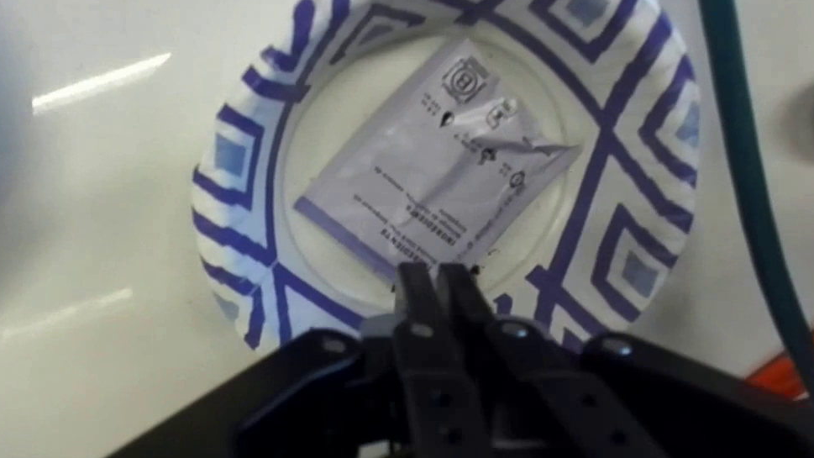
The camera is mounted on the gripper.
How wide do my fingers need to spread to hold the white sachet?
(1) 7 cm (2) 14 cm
(1)
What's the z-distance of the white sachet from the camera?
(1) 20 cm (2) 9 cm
(1)
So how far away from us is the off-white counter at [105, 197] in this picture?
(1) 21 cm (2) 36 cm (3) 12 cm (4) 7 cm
(1)
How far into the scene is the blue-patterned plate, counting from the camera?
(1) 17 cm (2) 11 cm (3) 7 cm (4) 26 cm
(1)
